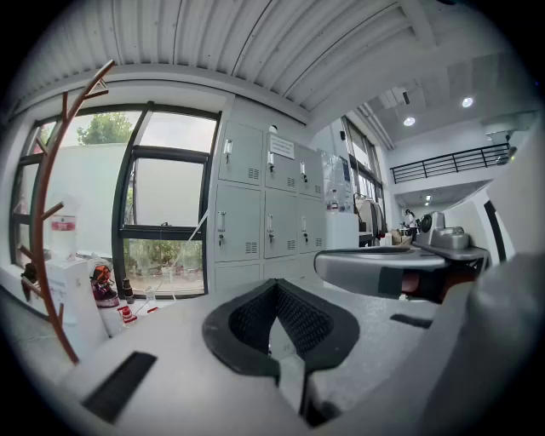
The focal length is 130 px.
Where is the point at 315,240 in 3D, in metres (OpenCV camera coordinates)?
(0.339, 0.194, 1.008)

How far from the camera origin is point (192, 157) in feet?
3.897

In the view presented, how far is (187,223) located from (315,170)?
1.406 meters

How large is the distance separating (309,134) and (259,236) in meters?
1.836

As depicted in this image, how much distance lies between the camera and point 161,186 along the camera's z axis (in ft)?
3.664

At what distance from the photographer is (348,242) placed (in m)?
1.159

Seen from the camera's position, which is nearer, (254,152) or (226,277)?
(226,277)

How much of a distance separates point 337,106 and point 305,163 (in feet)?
3.861

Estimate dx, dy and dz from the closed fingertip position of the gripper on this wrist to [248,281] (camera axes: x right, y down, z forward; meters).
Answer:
(-0.159, 0.331, 0.599)

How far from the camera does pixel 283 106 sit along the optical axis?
1.408 metres

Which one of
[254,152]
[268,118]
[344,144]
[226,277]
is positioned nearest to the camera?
[226,277]

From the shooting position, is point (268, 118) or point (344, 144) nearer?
point (268, 118)

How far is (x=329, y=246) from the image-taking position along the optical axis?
1.081 m

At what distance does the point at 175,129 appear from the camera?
3.749 ft

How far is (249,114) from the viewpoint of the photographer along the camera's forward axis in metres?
1.279

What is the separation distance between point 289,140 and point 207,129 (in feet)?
3.760

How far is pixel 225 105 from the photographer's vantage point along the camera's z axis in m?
1.115

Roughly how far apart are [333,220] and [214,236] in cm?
96.4

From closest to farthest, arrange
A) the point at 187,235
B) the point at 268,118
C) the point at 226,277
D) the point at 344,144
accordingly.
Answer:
1. the point at 226,277
2. the point at 187,235
3. the point at 268,118
4. the point at 344,144

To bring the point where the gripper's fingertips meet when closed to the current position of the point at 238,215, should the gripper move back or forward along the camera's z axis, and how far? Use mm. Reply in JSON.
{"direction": "forward", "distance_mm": 601}

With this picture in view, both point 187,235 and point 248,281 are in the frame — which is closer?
point 248,281

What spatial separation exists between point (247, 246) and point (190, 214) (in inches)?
37.67

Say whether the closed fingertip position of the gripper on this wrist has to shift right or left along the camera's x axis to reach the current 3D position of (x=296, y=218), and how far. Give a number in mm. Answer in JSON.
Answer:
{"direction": "right", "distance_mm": 159}

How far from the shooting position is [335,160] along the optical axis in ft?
4.320

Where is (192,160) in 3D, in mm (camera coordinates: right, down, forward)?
(-904, -630, 1236)

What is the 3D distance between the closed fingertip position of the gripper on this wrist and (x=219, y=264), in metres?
0.638

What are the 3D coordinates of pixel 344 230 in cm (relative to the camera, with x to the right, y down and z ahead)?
(67.4, 13.0, 113.4)
